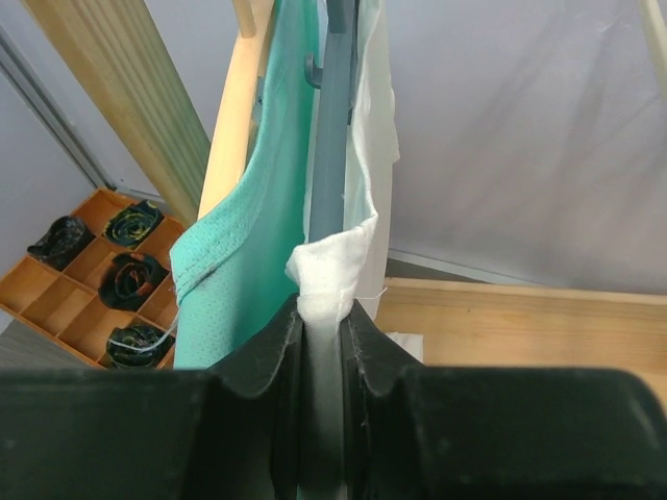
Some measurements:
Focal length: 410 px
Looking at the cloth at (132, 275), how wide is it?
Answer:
about 96 mm
